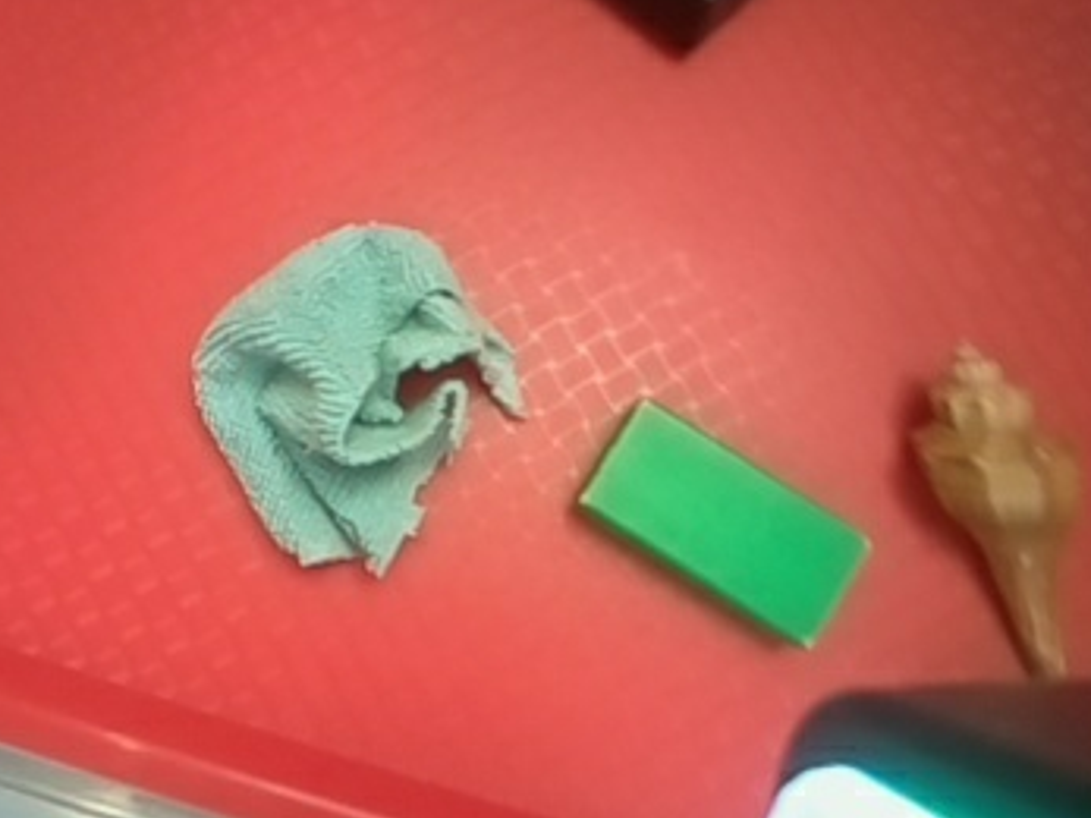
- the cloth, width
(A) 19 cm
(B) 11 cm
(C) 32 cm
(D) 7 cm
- (D)
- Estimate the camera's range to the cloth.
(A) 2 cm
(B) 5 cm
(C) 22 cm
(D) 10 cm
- (C)
